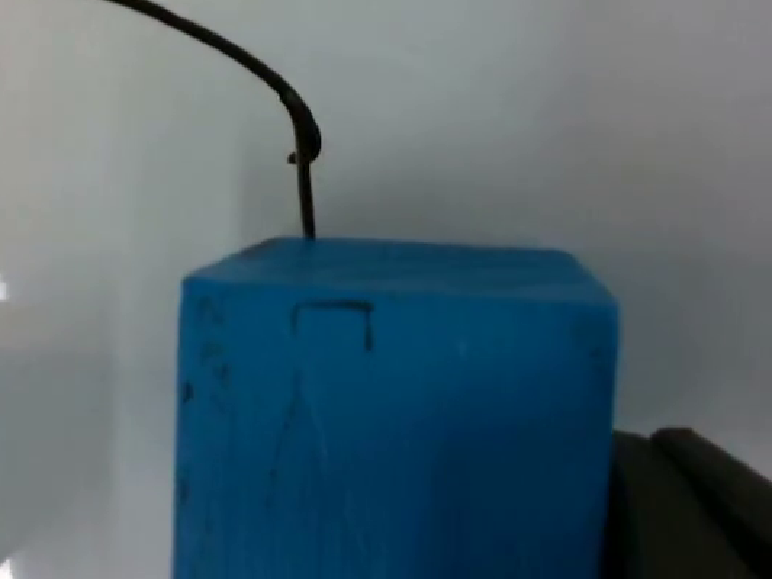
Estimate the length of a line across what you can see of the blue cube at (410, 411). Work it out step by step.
Real size ≈ 5.0 cm
Edge pixels: (178, 407), (611, 416)
Size in pixels = sqrt((611 - 178)^2 + (416 - 407)^2) = 433 px
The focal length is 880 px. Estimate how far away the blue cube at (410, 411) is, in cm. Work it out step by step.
Depth = focal length * real size / size in pixels = 880 * 5.0 / 433 = 10.2 cm
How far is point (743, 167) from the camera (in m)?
0.137
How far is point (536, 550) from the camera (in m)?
0.101
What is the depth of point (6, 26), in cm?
15.9
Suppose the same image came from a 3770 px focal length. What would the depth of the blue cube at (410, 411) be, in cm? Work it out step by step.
Depth = focal length * real size / size in pixels = 3770 * 5.0 / 433 = 43.5 cm
